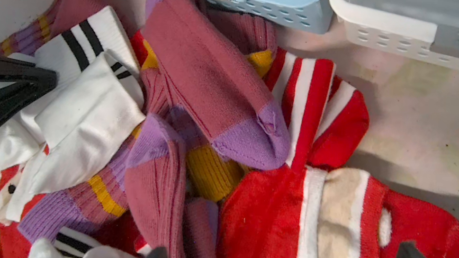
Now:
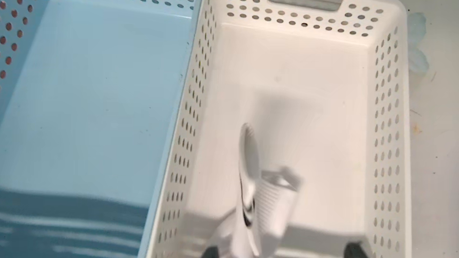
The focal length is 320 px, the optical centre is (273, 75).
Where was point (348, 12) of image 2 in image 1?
out of view
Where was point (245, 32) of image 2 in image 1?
out of view
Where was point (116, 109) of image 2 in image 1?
out of view
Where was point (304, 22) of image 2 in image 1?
out of view
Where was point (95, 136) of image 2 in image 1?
out of view
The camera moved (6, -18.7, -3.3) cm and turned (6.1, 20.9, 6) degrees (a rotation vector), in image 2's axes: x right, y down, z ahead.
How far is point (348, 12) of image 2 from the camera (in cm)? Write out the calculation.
In image 1: out of view, so can't triangulate
Estimated depth ≈ 35.8 cm
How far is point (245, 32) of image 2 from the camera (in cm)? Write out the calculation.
In image 1: out of view, so can't triangulate
Estimated depth ≈ 40.1 cm
